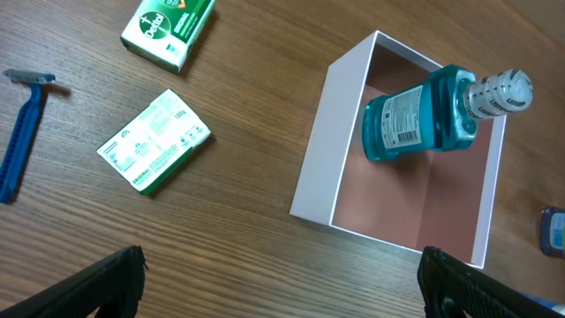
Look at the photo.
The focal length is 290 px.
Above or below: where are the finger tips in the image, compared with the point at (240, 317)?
above
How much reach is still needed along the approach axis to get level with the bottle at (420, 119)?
18.9 centimeters
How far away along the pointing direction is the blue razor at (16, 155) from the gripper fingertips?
14.6 centimeters
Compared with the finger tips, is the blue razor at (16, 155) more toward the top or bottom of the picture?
top
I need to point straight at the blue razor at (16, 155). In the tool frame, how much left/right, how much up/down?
22.5 centimeters left and 3.1 centimeters down
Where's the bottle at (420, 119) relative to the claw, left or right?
right
